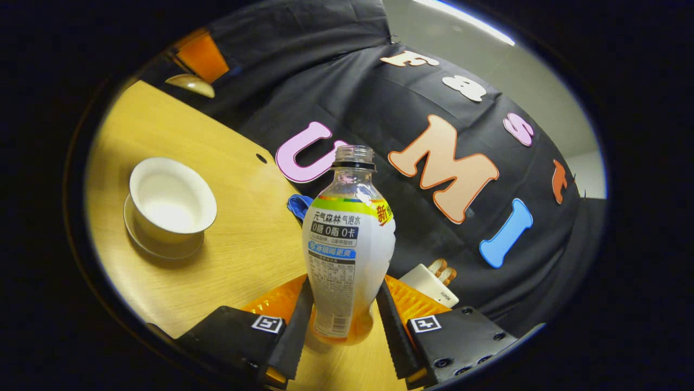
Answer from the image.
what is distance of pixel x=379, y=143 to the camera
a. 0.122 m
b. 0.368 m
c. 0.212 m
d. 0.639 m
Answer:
d. 0.639 m
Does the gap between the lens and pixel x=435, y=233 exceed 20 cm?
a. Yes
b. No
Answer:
a. Yes
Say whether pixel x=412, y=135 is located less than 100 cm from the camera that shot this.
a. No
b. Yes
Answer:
b. Yes
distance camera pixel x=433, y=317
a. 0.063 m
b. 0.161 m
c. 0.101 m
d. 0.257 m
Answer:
a. 0.063 m
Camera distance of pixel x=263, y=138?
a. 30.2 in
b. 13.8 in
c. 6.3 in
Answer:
a. 30.2 in
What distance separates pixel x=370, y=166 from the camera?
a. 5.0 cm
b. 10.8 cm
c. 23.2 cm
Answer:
b. 10.8 cm
